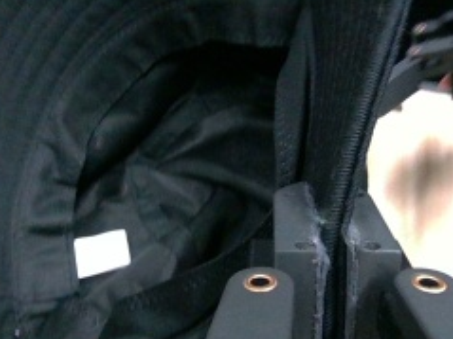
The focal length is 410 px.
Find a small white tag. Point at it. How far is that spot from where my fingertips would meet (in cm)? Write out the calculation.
Where the fingertips would meet: pixel (317, 218), depth ≈ 11.4 cm
Small white tag: pixel (103, 250), depth ≈ 24.4 cm
Ahead = object depth - fingertip depth = 24.4 - 11.4 = 13.0 cm
Right of the fingertips ≈ -11.6 cm
Down from the fingertips ≈ 2.8 cm
Total distance = sqrt(ahead^2 + right^2 + down^2) = sqrt(13.0^2 + (-11.6)^2 + 2.8^2) = 17.6 cm
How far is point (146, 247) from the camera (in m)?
0.249
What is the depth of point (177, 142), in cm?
27.0
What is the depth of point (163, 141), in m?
0.270
